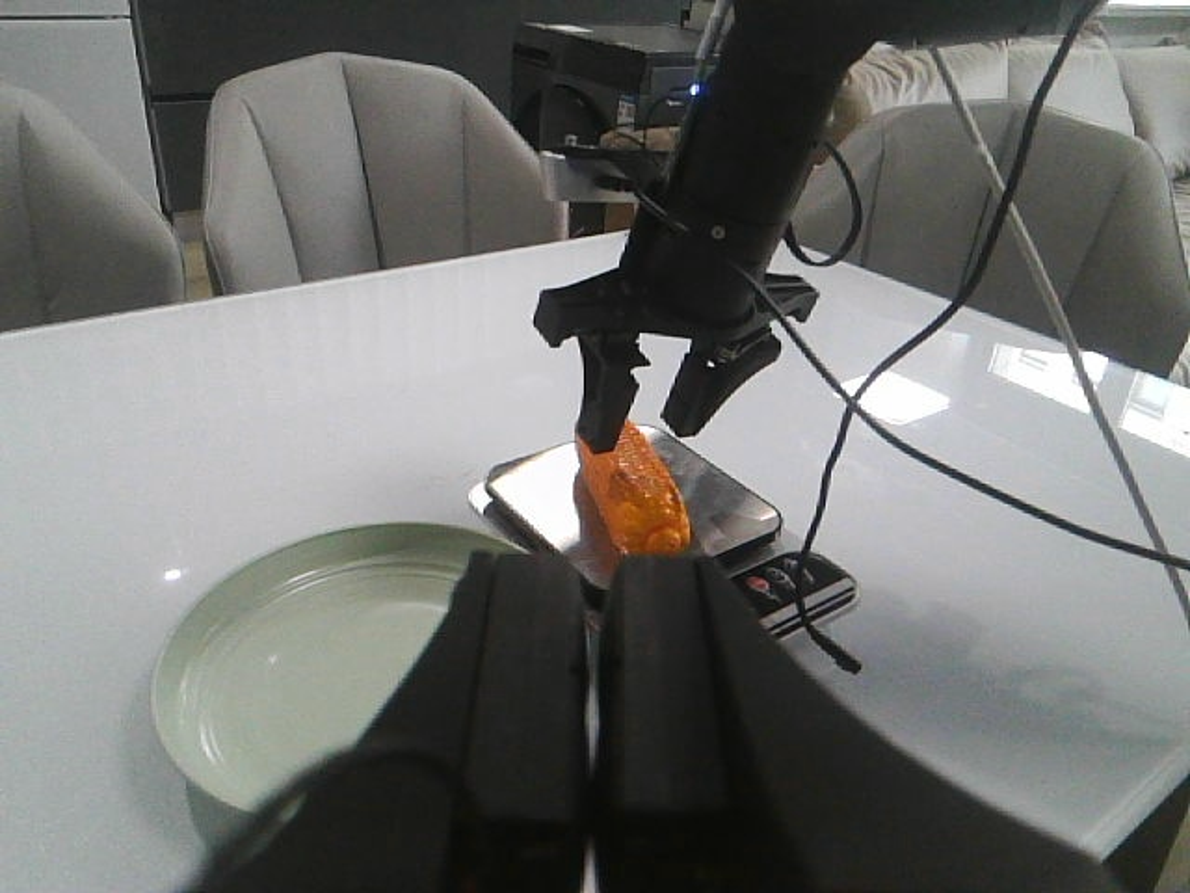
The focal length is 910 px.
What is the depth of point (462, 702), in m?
0.081
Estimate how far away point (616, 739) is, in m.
0.079
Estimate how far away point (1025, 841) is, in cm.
6.1
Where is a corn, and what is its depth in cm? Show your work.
Pixel: (638, 499)
Edges: (597, 511), (671, 474)
Apparent size = √((671 - 597)² + (511 - 474)²) = 83 px
Physical size ≈ 4.5 cm
Distance = focal length × physical size / apparent size = 910 × 4.5 / 83 = 49.3 cm
